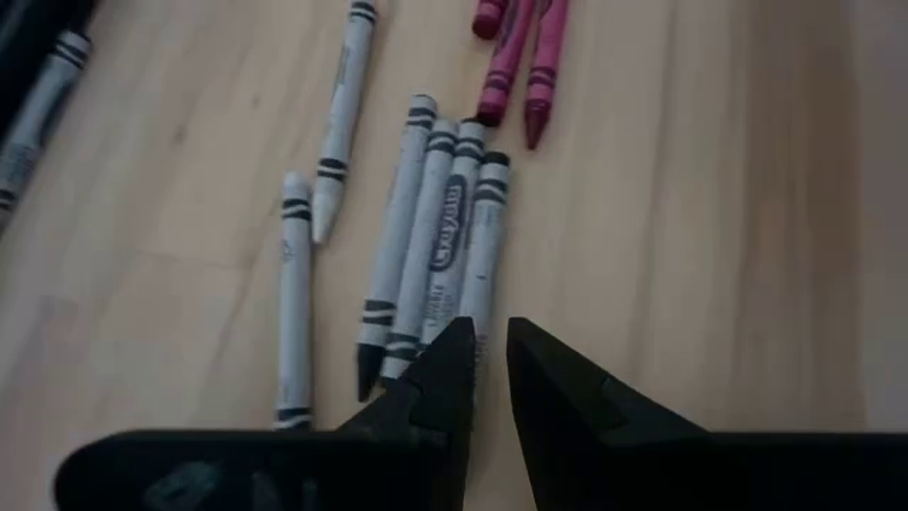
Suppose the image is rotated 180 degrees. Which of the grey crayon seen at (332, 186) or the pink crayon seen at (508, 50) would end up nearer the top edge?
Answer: the grey crayon
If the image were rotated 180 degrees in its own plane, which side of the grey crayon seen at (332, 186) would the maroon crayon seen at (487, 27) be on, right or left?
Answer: left
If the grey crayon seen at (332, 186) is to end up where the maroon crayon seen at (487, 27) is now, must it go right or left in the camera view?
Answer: right
